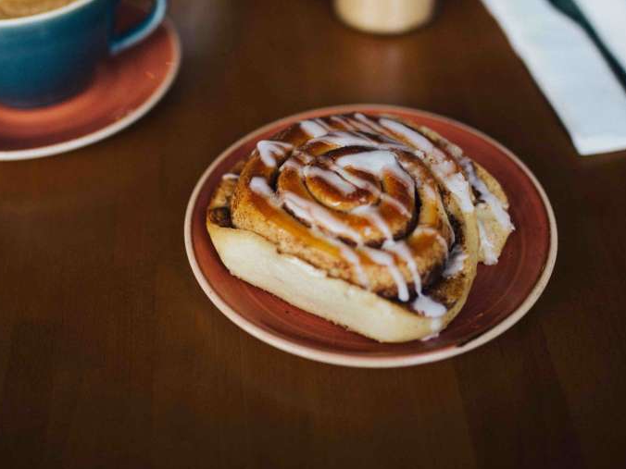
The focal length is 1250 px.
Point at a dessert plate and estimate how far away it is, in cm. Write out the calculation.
Pixel: (344, 344)
Opposite edges: (198, 277), (555, 248)
Size in pixels = √((555 − 198)² + (277 − 248)²) = 358 px
Actual size ≈ 16.0 cm
Depth = focal length × actual size / size in pixels = 1250 × 16.0 / 358 = 55.9 cm
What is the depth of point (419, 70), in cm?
72.2
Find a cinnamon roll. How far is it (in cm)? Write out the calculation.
Pixel: (360, 224)
Opposite edges: (211, 203), (505, 241)
Size in pixels = √((505 − 211)² + (241 − 203)²) = 296 px
Actual size ≈ 13.1 cm
Depth = focal length × actual size / size in pixels = 1250 × 13.1 / 296 = 55.3 cm
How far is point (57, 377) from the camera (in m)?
0.558
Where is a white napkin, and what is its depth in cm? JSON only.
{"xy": [587, 65], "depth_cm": 70.9}
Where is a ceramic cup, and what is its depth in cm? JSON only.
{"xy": [40, 36], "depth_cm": 63.4}
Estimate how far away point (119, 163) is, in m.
0.665
